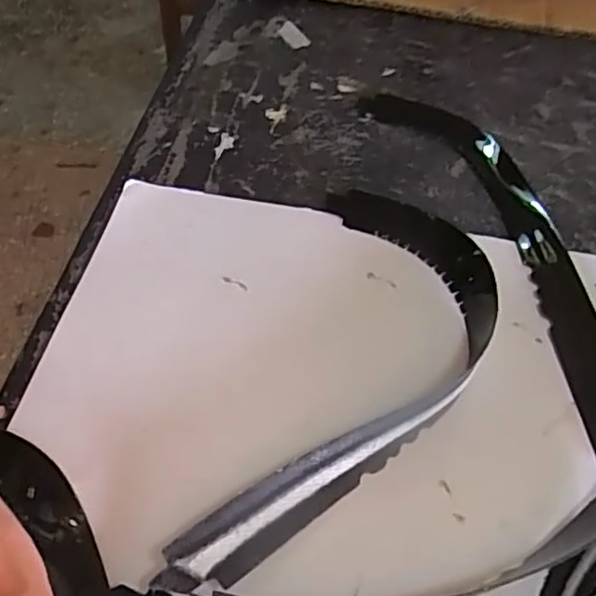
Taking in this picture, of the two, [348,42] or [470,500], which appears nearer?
[470,500]

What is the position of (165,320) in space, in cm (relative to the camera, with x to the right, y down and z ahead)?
(-4.8, 0.8, 22.3)

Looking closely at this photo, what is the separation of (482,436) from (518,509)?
2.4 cm

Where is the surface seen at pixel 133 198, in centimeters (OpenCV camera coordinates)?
(-6.9, -4.2, 25.7)

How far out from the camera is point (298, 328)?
0.738 feet

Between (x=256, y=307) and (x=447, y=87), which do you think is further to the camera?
(x=447, y=87)

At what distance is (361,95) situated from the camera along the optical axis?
0.996 feet

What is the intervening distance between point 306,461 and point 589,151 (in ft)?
0.678

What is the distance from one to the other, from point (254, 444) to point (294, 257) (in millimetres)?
77

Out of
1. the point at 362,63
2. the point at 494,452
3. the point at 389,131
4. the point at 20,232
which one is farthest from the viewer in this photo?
the point at 20,232

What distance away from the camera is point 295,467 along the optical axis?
178 mm

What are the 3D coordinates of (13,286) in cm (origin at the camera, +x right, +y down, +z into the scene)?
(-58.0, -2.4, 123.6)

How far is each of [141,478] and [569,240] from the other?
188mm

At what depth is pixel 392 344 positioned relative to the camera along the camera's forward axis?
0.220 meters

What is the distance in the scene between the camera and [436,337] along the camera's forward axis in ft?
0.729

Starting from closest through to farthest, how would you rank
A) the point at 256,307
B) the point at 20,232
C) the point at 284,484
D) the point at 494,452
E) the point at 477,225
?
the point at 284,484, the point at 494,452, the point at 256,307, the point at 477,225, the point at 20,232

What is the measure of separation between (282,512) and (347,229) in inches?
4.65

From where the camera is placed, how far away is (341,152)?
280mm

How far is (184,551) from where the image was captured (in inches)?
6.45

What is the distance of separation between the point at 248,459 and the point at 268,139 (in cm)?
15.3

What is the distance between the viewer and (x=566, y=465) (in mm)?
197

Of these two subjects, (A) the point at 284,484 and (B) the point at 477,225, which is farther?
(B) the point at 477,225

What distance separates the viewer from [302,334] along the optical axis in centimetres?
22.4
